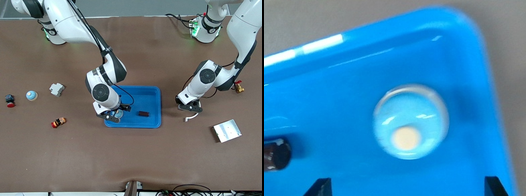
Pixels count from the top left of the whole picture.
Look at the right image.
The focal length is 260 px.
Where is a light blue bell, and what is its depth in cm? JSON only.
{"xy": [410, 122], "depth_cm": 20.4}
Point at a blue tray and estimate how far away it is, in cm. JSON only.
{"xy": [350, 67], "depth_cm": 23.4}
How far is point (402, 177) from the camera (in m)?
0.26
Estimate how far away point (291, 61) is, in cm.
20.4
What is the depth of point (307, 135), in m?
0.26
